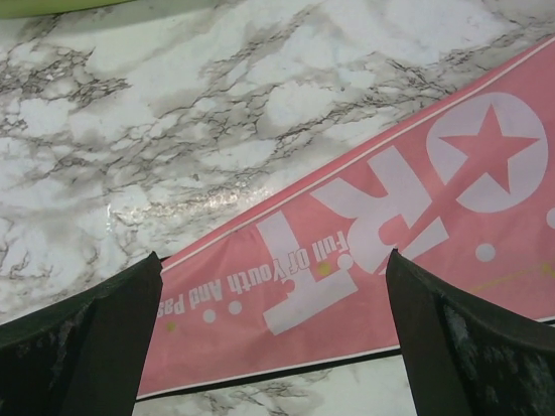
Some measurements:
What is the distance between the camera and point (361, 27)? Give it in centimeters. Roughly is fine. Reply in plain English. 37 cm.
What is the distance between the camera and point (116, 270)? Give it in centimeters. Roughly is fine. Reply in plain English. 40 cm.
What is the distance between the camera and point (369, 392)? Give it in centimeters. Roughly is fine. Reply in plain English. 36 cm.
